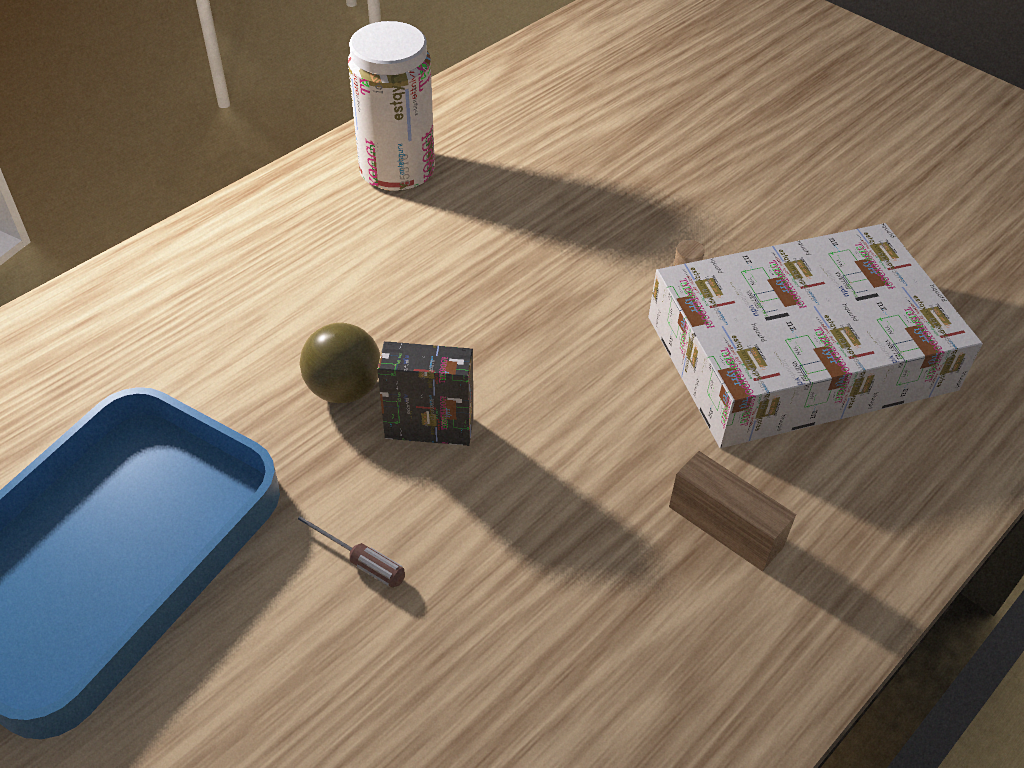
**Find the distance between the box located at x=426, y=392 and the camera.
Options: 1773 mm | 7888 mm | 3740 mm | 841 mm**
841 mm

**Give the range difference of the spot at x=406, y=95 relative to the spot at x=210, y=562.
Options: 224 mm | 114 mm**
224 mm

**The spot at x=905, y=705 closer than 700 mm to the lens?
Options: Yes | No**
No

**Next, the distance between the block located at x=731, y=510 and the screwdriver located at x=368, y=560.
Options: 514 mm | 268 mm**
268 mm

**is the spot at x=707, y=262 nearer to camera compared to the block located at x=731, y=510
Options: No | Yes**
No

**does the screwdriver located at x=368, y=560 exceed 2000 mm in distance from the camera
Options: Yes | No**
No

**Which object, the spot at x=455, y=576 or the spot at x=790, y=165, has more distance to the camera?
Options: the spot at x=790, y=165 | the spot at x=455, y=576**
the spot at x=790, y=165

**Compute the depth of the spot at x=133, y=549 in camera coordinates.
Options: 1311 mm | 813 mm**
813 mm

